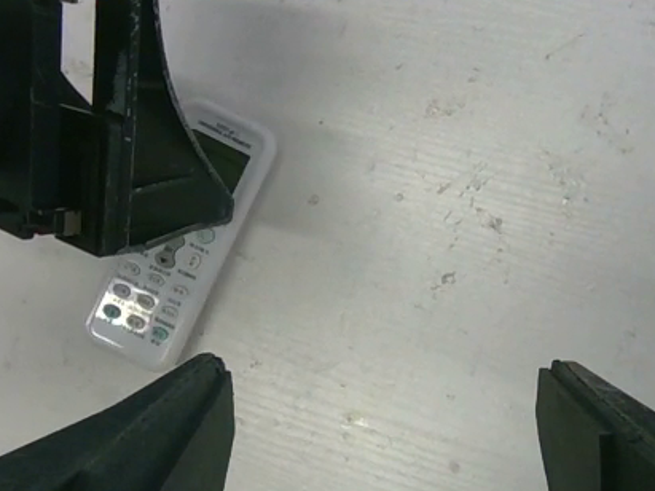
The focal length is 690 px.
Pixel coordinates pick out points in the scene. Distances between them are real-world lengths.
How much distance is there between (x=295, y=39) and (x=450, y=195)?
0.115 metres

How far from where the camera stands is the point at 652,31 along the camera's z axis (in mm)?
308

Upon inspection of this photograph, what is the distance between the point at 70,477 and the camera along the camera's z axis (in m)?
0.081

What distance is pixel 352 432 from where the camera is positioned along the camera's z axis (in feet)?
1.084

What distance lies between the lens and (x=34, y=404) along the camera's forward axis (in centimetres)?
38.6

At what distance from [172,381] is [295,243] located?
0.752 feet

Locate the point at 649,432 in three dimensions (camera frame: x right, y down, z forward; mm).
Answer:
(45, 26, 92)

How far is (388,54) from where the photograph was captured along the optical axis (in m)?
0.345

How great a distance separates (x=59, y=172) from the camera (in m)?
0.254

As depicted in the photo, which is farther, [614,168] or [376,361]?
[376,361]

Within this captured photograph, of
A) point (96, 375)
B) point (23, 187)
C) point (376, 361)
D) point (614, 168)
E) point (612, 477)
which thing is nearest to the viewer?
point (612, 477)

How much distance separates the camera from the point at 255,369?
34.9 centimetres

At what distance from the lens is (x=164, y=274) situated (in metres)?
0.355

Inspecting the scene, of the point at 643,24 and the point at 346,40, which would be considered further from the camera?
the point at 346,40

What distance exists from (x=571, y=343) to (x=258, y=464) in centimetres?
16.3

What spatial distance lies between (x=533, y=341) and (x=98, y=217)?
0.627 feet

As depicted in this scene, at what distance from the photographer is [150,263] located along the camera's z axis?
35.9 centimetres

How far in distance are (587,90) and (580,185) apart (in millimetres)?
45

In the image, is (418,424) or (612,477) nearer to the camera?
(612,477)

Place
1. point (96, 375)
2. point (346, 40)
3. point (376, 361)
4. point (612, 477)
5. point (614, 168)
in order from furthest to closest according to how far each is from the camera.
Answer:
point (96, 375) → point (346, 40) → point (376, 361) → point (614, 168) → point (612, 477)

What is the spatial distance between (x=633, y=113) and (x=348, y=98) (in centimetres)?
13.6

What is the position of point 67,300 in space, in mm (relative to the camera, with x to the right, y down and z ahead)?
(-139, 30, 386)

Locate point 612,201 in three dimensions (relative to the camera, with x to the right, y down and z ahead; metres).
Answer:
(0.130, -0.020, 0.305)
